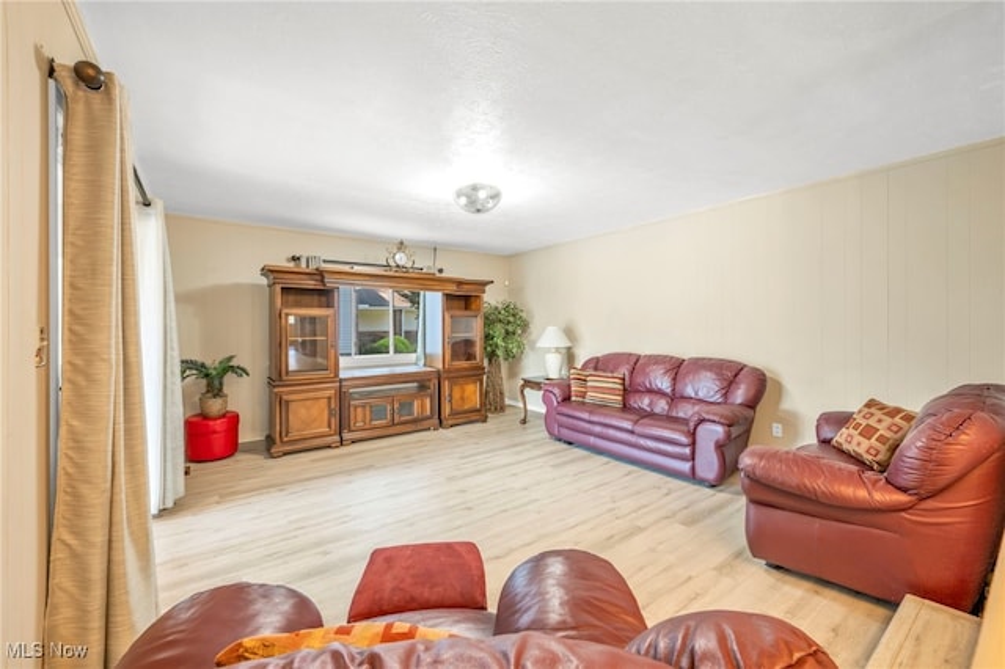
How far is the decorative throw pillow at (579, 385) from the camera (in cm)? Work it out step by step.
Edges: (579, 368), (576, 401)
Real size ~ 36.9 cm
Size in the image = sqrt((579 - 576)**2 + (401 - 368)**2) = 33 px
Focal length ~ 390 px
Distance = focal length * real size / size in the image = 390 * 36.9 / 33 = 436.1 cm
